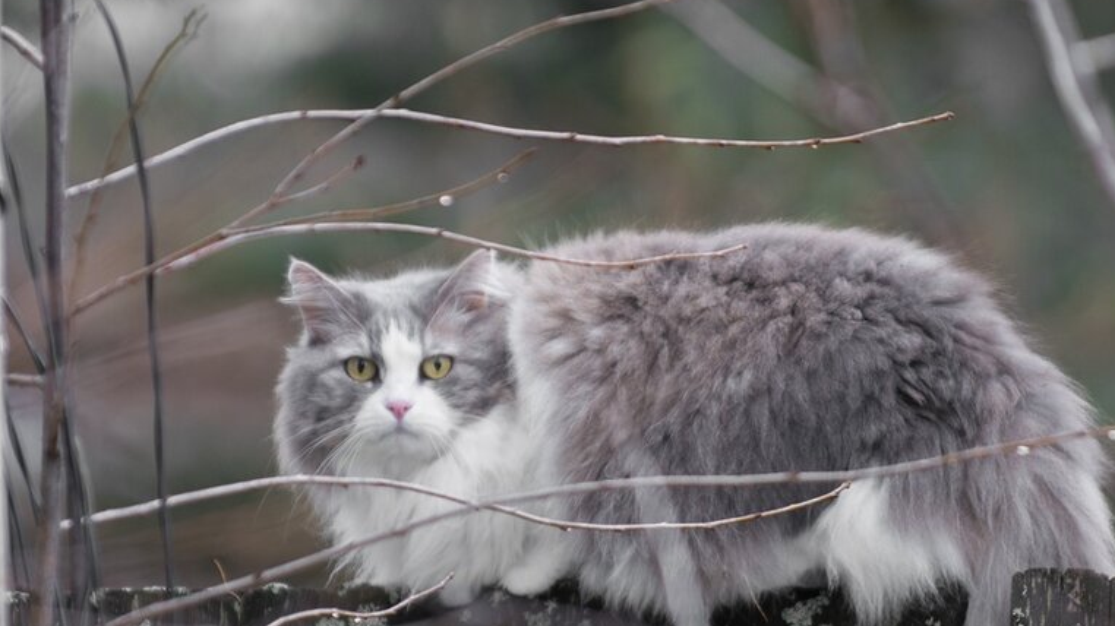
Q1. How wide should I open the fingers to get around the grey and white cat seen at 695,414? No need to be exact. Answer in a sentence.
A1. The span of the grey and white cat seen at 695,414 from edge to edge is 0.2 meters.

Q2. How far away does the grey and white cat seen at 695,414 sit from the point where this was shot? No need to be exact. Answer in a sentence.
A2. From the lens, the grey and white cat seen at 695,414 is about 1.5 meters away.

